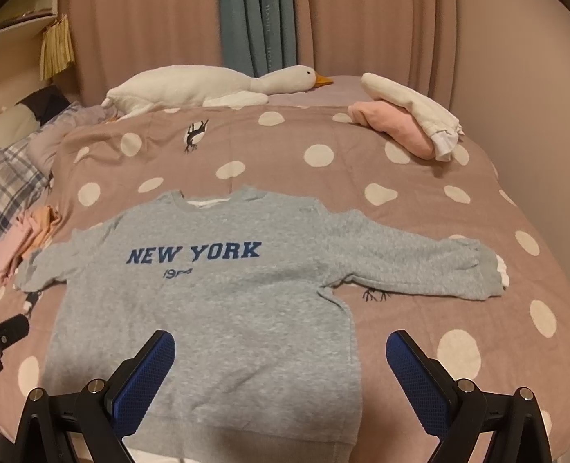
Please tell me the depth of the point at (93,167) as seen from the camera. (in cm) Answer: Around 54.2cm.
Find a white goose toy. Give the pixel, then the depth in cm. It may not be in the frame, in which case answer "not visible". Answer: (210,88), 70.7cm
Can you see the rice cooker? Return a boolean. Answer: False
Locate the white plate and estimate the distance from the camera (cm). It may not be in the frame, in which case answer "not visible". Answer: not visible
